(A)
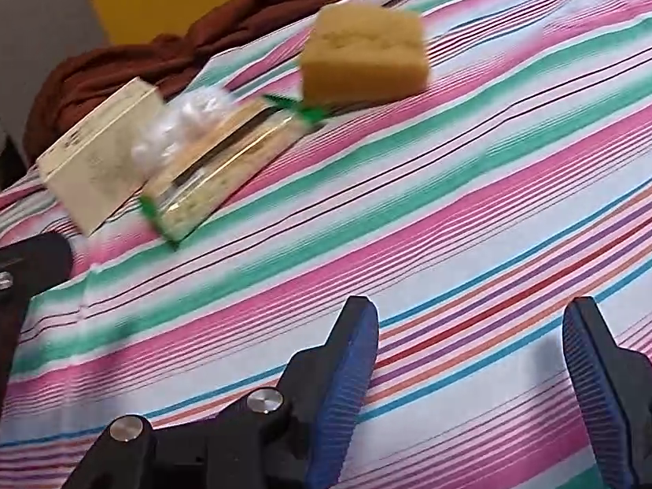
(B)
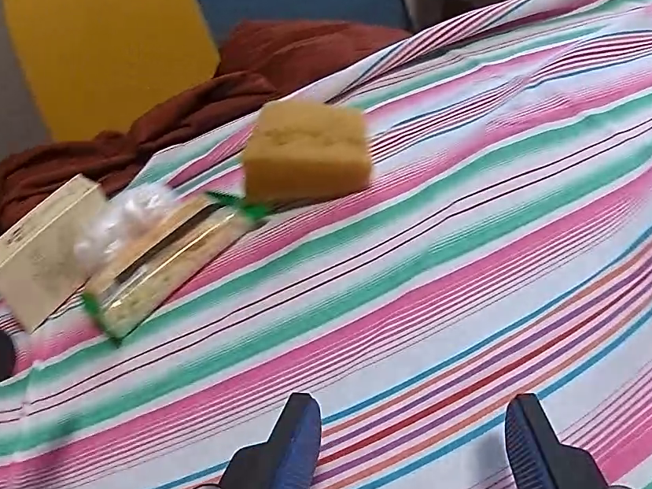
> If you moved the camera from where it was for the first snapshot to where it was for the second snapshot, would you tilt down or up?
up
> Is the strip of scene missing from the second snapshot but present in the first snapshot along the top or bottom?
bottom
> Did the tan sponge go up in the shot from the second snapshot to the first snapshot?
yes
